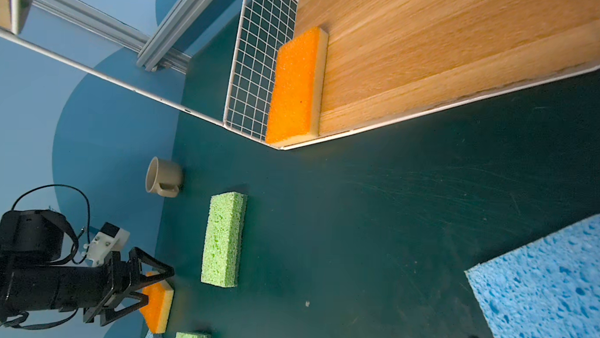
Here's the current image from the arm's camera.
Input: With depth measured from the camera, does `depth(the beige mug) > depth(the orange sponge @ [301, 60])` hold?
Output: yes
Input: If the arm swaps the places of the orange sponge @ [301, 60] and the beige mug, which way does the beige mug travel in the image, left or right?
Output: right
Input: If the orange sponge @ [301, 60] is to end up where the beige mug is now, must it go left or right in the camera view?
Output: left
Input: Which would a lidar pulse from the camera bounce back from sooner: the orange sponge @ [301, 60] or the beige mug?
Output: the orange sponge
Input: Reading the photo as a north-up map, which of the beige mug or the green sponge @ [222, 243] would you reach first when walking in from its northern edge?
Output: the beige mug
